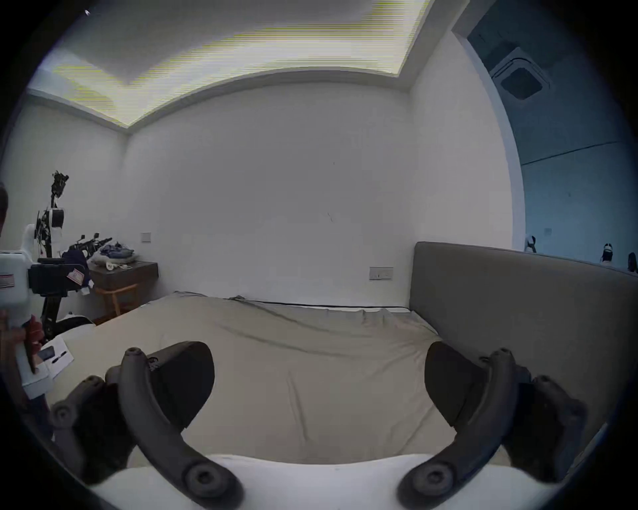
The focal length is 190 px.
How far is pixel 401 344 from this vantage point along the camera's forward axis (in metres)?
0.82

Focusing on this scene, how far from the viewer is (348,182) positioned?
1.28 meters

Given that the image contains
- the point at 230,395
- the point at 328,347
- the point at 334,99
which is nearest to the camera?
the point at 230,395

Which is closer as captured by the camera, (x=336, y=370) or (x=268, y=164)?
(x=336, y=370)

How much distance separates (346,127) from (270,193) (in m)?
0.78

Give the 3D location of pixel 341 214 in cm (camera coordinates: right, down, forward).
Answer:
(16.2, -29.2, 131.4)

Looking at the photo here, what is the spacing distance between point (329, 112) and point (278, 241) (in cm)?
110.1

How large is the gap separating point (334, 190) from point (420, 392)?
1.27 m

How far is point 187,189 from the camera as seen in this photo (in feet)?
4.32

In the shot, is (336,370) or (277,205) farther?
(277,205)

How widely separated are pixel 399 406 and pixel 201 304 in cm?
136.1

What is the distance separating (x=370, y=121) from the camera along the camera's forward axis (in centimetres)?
121.0

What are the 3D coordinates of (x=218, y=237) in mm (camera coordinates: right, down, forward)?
(-793, -140, 1363)

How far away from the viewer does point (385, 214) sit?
1300mm

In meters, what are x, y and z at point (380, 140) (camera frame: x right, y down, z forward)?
(0.475, -0.878, 1.230)

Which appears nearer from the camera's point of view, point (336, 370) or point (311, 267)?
point (336, 370)

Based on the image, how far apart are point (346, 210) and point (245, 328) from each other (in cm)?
101.4

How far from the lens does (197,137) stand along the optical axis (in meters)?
1.26

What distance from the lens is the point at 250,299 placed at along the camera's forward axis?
55.78 inches

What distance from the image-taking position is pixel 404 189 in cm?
126.9

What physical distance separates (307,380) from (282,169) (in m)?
1.31

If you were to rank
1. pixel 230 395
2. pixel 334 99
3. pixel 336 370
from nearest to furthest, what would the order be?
pixel 230 395
pixel 336 370
pixel 334 99

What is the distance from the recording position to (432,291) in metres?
1.00
